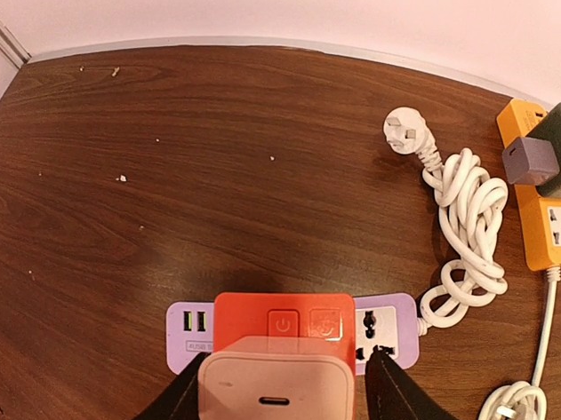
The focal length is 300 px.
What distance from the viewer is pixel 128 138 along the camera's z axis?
26.5 centimetres

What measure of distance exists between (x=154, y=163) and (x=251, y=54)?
5.98 inches

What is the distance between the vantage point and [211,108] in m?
0.268

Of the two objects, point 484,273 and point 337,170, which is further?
point 337,170

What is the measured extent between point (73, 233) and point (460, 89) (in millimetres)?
408

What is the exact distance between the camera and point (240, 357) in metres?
0.073

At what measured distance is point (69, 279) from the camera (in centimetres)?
22.2

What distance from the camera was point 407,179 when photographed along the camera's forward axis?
229mm

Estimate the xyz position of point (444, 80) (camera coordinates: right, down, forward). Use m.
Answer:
(0.171, -0.135, 0.262)

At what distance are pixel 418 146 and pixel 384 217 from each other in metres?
0.059

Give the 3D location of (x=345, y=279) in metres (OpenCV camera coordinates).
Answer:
(0.046, 0.049, 0.208)

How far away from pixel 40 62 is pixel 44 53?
0.028 meters

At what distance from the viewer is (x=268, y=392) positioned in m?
0.069

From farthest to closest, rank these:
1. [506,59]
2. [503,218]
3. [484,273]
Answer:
[506,59] > [503,218] > [484,273]

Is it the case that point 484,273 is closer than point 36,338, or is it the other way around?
point 484,273

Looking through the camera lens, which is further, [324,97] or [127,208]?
[324,97]

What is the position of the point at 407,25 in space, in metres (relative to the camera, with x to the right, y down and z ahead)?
(0.128, -0.187, 0.246)

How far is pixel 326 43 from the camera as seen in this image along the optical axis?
11.38 inches

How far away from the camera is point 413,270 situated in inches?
8.06

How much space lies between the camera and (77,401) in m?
0.184

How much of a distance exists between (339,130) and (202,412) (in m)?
0.230

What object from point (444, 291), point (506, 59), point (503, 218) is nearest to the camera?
point (444, 291)

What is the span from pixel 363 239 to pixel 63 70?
1.474 feet
